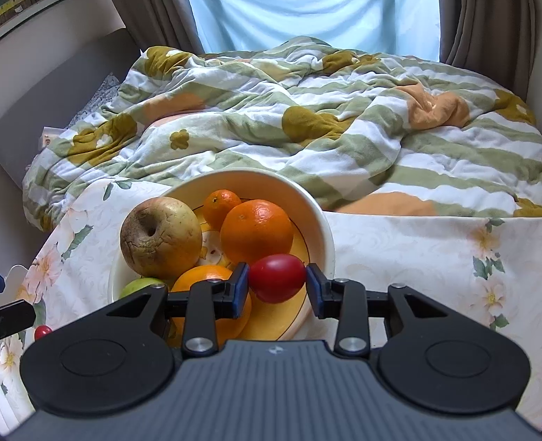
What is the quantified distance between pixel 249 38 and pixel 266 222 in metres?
1.41

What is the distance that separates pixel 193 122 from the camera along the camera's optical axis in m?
0.67

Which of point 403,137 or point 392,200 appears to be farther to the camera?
point 403,137

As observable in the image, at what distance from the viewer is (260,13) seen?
103.9 cm

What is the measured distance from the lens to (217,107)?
753mm

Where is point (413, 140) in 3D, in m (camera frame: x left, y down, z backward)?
(-0.334, -0.185, -0.528)

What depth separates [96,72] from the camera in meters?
1.01

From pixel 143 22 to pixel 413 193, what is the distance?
1576mm

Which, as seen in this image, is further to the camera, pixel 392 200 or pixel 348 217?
pixel 392 200

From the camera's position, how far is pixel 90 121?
0.83m

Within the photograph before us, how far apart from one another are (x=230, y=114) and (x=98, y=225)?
0.47 metres

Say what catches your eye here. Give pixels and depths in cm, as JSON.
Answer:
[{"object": "red tomato", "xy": [277, 278], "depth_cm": 12.5}, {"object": "bowl", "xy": [325, 237], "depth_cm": 18.1}]

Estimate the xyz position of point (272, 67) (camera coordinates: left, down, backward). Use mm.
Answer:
(-5, -524, -791)

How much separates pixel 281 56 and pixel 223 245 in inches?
38.12

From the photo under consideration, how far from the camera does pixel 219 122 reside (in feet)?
2.10

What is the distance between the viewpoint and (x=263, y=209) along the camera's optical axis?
191 millimetres

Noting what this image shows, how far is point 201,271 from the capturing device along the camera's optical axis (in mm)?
166

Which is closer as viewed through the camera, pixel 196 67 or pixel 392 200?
pixel 392 200
